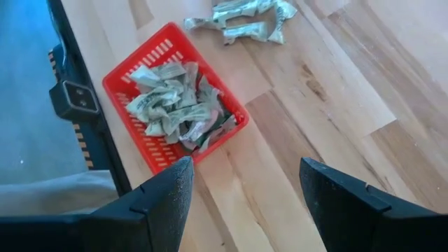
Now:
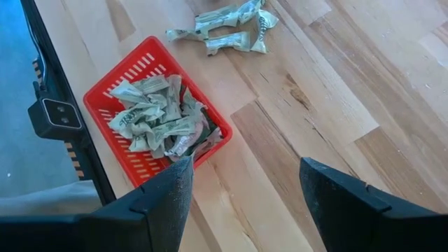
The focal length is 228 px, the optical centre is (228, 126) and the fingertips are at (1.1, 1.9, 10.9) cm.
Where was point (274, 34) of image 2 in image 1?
[292, 25]
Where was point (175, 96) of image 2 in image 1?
[191, 83]
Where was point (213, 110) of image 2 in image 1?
[229, 97]
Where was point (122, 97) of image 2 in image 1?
[140, 81]
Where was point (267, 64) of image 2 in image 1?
[284, 54]
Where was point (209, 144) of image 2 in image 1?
[223, 131]
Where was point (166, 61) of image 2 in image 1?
[184, 48]
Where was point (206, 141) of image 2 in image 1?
[220, 127]
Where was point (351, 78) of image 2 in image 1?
[368, 70]
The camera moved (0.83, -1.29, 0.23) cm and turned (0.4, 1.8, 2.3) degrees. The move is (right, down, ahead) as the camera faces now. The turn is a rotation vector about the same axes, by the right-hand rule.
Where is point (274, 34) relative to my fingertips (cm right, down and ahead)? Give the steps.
Same point in image 1: (292, 25)
Lens distortion: small
Without the rotation = (292, 25) rotated by (-0.4, -1.8, -2.3) degrees = (280, 25)
Disparity in y = 25 − 34 = -9 px, too small to triangulate
Estimated depth ≈ 28.5 cm
Right of the camera ≈ 5.9 cm
Down from the camera ≈ -11.6 cm
Offset = (right, down, depth) − fingertips = (5.9, -11.6, 28.5) − (1.1, 1.9, 10.9) = (4.8, -13.5, 17.6) cm
Between the fingers? no
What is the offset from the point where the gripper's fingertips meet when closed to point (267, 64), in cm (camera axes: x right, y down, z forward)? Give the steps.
Same point in image 1: (284, 54)
Lens distortion: small
Without the rotation = (284, 54) rotated by (-0.4, -1.8, -2.3) degrees = (273, 54)
Disparity in y = 54 − 64 = -10 px
Pixels from centre = 54 − 126 = -72 px
Depth = (focal length × move down − pixels from centre × move ahead) / disparity = (228 × (-1.29) − (-72) × 0.23) / (-10) = (-294.12 − (-16.56)) / (-10) = -277.56 / (-10) = 27.8 cm
Right of the camera = (x − centre x) × depth / focal length = (267 − 228) × 27.8 / 228 = 4.8 cm
Down from the camera = (y − centre y) × depth / focal length = (64 − 126) × 27.8 / 228 = -7.6 cm
Offset = (right, down, depth) − fingertips = (4.8, -7.6, 27.8) − (1.1, 1.9, 10.9) = (3.7, -9.5, 16.9) cm
Between the fingers? no
